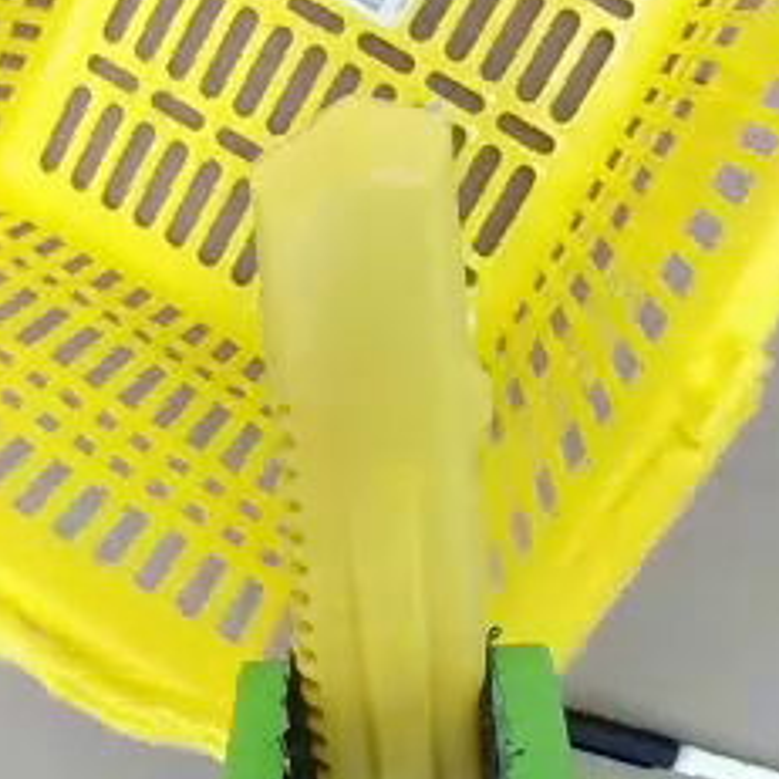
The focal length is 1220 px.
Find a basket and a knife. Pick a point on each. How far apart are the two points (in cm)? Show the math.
Basket: pixel (753, 150), depth ≈ 25.8 cm
Knife: pixel (382, 456), depth ≈ 12.6 cm
Difference in the image plane ≈ 10.8 cm
Depth difference = 25.8 - 12.6 = 13.2 cm
Straight-line distance = √(difference in the image plane² + depth difference²) = √(10.8² + 13.2²) = 17.1 cm
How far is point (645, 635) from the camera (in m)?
0.447
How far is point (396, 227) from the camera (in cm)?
11.9
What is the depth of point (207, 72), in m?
0.423
